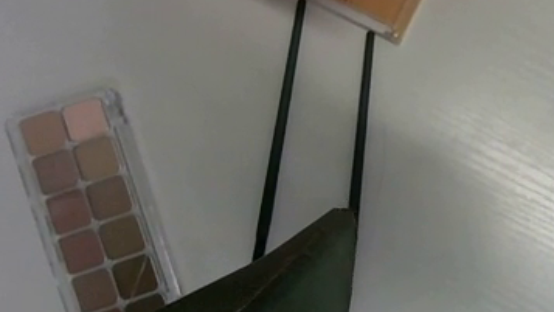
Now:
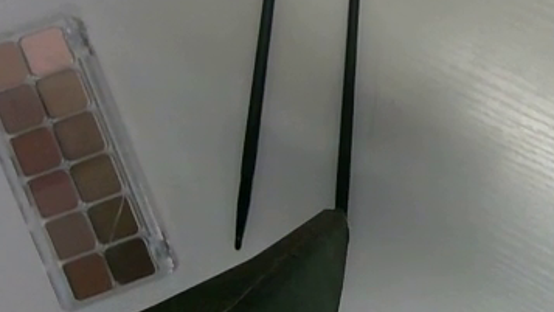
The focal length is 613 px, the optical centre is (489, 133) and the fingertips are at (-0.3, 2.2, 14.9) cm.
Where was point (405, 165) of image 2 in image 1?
[407, 227]
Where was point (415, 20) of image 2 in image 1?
[420, 96]
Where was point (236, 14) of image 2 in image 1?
[259, 86]
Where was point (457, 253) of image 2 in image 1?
[453, 311]
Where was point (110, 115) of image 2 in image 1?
[139, 179]
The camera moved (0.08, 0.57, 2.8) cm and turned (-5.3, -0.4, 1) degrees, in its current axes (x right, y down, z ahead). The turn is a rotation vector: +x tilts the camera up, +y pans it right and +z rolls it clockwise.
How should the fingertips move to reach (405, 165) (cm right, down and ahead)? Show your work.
Match in image 1: (407, 227)
Lens distortion: small
Corrected for the turn = (407, 227) rotated by (5.3, 0.4, -1) degrees = (413, 171)
Disparity in x = 413 − 405 = 8 px, too small to triangulate
Depth by eye ≈ 29.7 cm
Right of the camera = (x − centre x) × depth ÷ focal length = (405 − 489) × 29.7 ÷ 613 = -4.1 cm
Down from the camera = (y − centre y) × depth ÷ focal length = (165 − 133) × 29.7 ÷ 613 = 1.6 cm
Offset = (right, down, depth) − fingertips = (-4.1, 1.6, 29.7) − (-0.3, 2.2, 14.9) = (-3.8, -0.6, 14.8) cm
Between the fingers? no
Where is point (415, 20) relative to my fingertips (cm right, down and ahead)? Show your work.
Match in image 1: (420, 96)
Lens distortion: small
Corrected for the turn = (420, 96) rotated by (5.3, 0.4, -1) degrees = (423, 40)
Disparity in y = 40 − 20 = 20 px
Pixels from centre = 40 − 133 = -93 px
Depth = (focal length × move down − pixels from centre × move ahead) ÷ disparity = (613 × 0.57 − (-93) × 2.8) ÷ 20 = (349.41 − (-260.4)) ÷ 20 = 609.81 ÷ 20 = 30.5 cm
Right of the camera = (x − centre x) × depth ÷ focal length = (415 − 489) × 30.5 ÷ 613 = -3.7 cm
Down from the camera = (y − centre y) × depth ÷ focal length = (20 − 133) × 30.5 ÷ 613 = -5.6 cm
Offset = (right, down, depth) − fingertips = (-3.7, -5.6, 30.5) − (-0.3, 2.2, 14.9) = (-3.4, -7.8, 15.6) cm
Between the fingers? no
